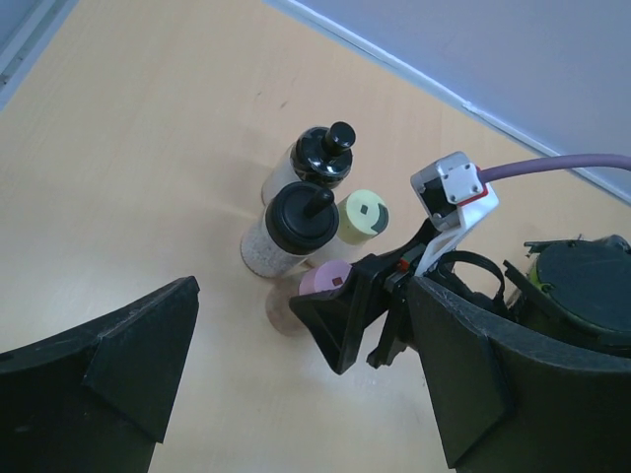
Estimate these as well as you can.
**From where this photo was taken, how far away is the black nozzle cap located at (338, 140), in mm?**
It's roughly 328 mm from the lens.

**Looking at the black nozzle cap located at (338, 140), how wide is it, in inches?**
1.2 in

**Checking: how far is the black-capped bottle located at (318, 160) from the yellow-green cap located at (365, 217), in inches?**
That's roughly 2.7 in.

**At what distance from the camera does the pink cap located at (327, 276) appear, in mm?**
I'd say 325 mm.

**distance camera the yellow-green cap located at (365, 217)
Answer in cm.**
Its depth is about 35.9 cm.

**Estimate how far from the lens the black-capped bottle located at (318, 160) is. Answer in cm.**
It's roughly 34.8 cm from the lens.

